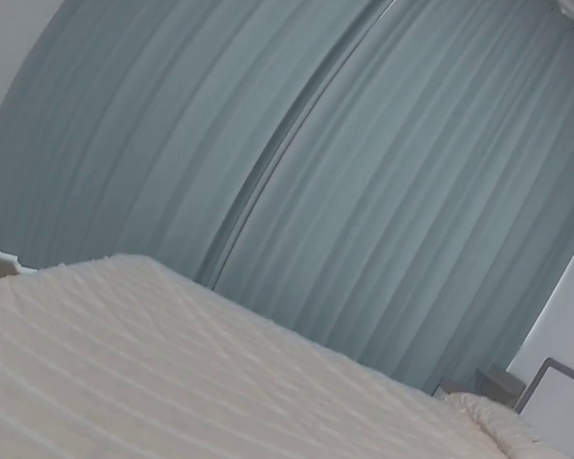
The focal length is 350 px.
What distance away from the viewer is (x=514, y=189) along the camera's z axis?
66.74 inches

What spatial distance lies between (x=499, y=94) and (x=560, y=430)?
5.951 ft

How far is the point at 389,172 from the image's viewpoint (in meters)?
1.724

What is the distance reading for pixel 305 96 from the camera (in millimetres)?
1758

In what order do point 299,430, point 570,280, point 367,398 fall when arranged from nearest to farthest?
1. point 299,430
2. point 367,398
3. point 570,280

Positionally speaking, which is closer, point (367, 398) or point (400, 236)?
point (367, 398)

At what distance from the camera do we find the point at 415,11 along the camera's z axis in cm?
175.6

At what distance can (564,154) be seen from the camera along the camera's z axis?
169.3 cm

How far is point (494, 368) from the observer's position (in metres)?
1.708

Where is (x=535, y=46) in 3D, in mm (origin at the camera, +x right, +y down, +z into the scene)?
(1343, -1213, 1725)

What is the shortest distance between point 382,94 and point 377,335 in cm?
122.9

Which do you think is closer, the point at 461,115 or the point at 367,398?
the point at 367,398

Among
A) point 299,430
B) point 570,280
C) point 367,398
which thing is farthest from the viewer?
point 570,280

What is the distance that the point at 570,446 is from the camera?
944 millimetres

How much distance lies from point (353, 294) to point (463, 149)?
3.140ft

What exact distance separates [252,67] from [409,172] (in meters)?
0.922

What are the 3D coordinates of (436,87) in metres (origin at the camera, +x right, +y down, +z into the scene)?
(0.713, -0.775, 1.733)

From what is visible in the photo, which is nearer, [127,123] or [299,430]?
[299,430]

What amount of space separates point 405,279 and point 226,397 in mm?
1236

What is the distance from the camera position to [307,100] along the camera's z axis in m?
1.758

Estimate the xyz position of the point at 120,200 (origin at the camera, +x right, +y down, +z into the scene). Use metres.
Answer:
(-0.808, -0.165, 1.773)

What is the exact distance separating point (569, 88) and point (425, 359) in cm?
190.3

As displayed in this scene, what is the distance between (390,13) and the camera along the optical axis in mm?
1758
